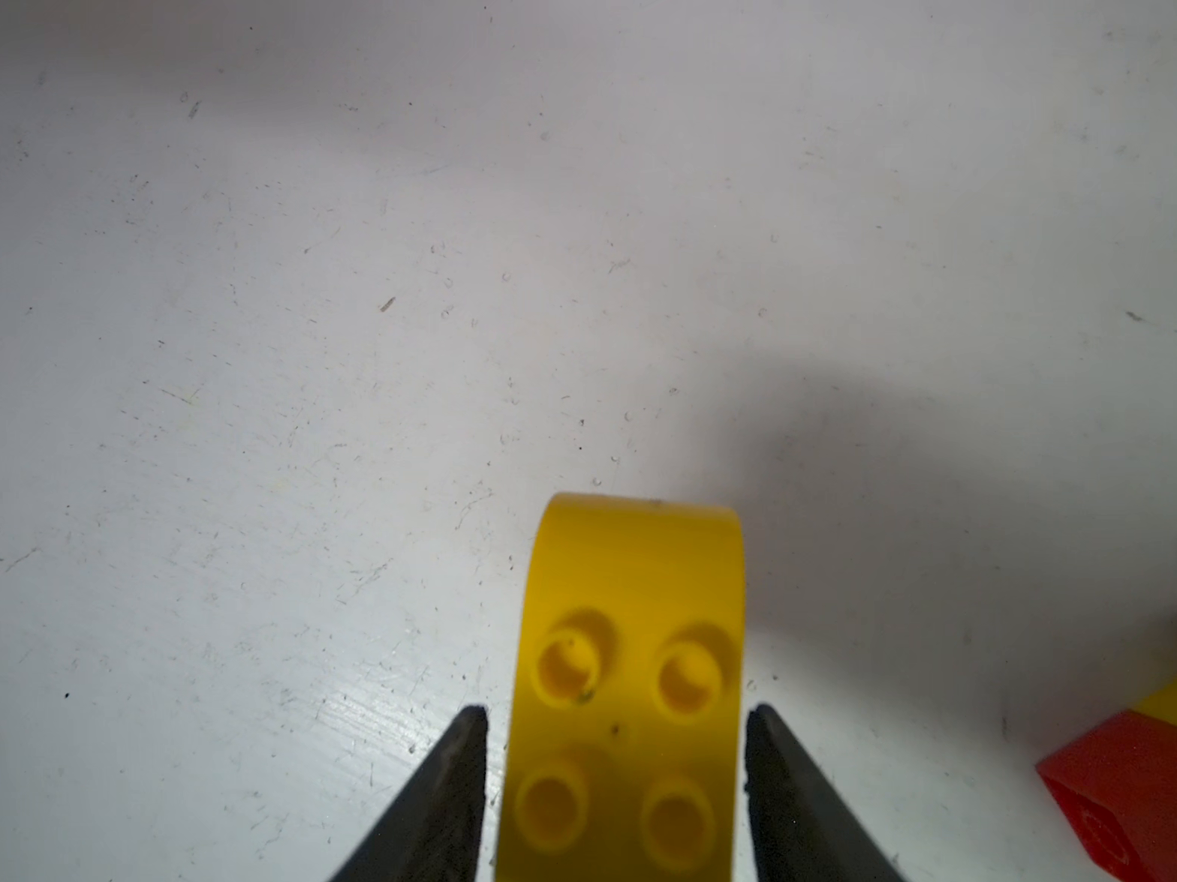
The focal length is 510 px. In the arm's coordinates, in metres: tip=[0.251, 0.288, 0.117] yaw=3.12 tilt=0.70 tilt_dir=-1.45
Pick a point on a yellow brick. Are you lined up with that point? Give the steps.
Yellow brick: pixel (626, 624)
Going straight down, the gripper lands at: (620, 732)
Error right in the image ≈ 0.004 m
Error up in the image ≈ 0.021 m
Image right, in the arm's axes = (cos(yaw), sin(yaw)) = (cos(3.12), sin(3.12)) = (-1.000, 0.022)
Image up, in the arm's axes = (-sin(yaw), cos(yaw)) = (-0.022, -1.000)
Move = error right · image right + error up · image up = 0.004 · (-1.000, 0.022) + 0.021 · (-0.022, -1.000) = (-0.004, -0.021) m
Target = tip + move = (0.251, 0.288) + (-0.004, -0.021) = (0.247, 0.267) m
Length of the move = √((-0.004)² + (-0.021)²) = 0.021 m
Lined up (within 0.02 m)? 0.021 ≥ 0.02, so no
